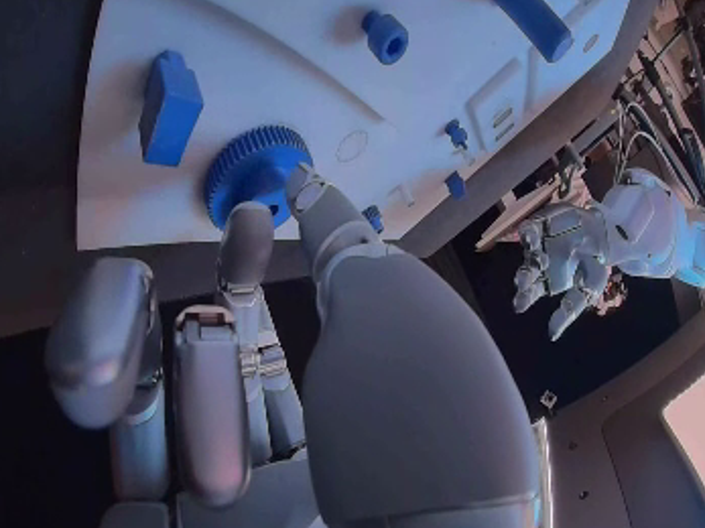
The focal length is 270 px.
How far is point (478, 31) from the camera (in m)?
0.098
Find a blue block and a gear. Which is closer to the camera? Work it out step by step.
Blue block: pixel (171, 106), depth ~ 6.1 cm
Gear: pixel (252, 175), depth ~ 12.0 cm
Compare the depths: 6.1 < 12.0
Closer: blue block
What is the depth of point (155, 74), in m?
0.064
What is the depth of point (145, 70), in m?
0.068
